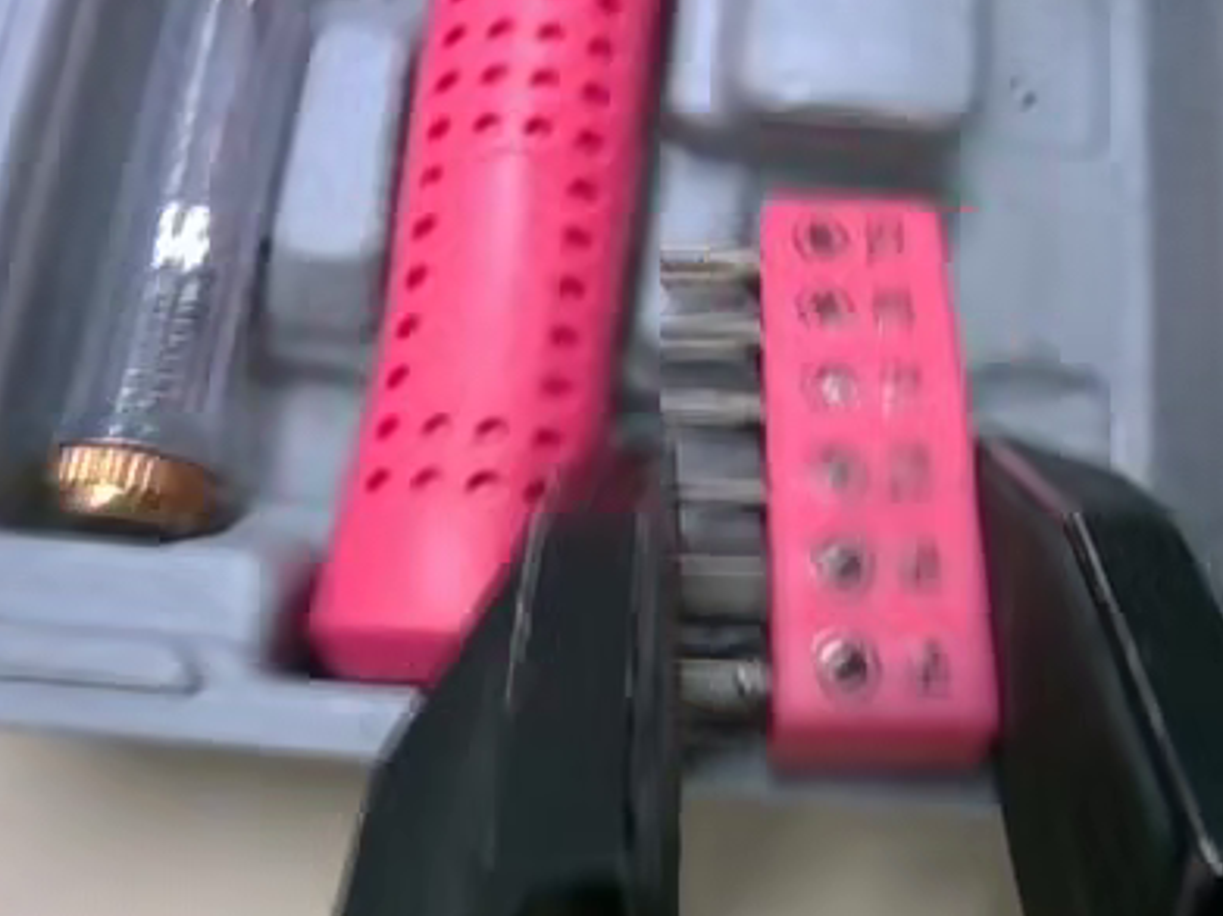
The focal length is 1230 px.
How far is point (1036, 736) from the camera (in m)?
0.08
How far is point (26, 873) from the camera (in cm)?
10.9
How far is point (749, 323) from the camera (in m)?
0.11
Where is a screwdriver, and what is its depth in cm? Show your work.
Location: (533, 95)
Edge pixels: (403, 176), (634, 220)
Apparent size = sqrt((634 - 403)^2 + (220 - 176)^2) = 235 px
Actual size ≈ 2.1 cm
Depth = focal length * actual size / apparent size = 1230 * 2.1 / 235 = 11.0 cm
